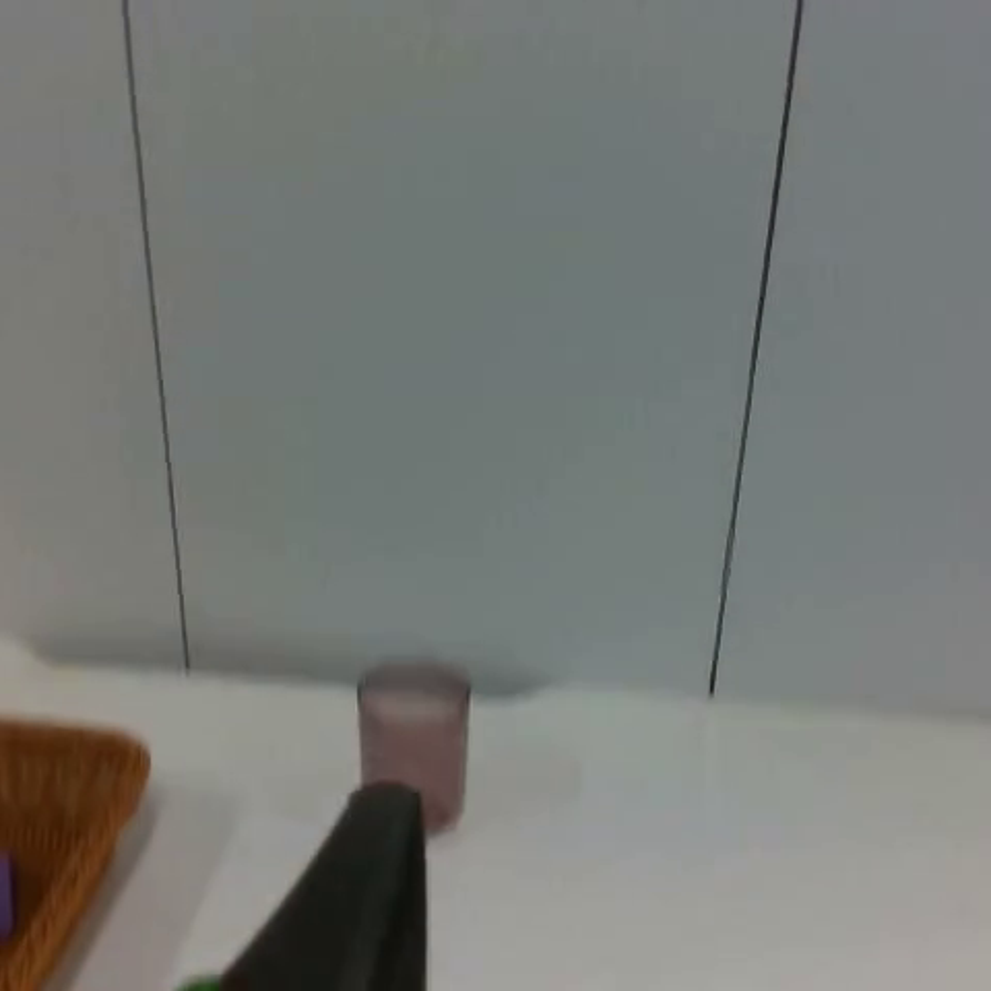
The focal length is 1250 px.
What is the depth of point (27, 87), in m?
0.789
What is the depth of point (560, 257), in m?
0.796
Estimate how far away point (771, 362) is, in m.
0.811
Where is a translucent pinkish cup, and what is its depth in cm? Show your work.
Location: (411, 700)
Edges: (362, 747), (465, 747)
Size in the image = 465 - 362 = 103 px
Actual size ≈ 6.2 cm
Depth = focal length * actual size / size in the image = 1250 * 6.2 / 103 = 75.2 cm
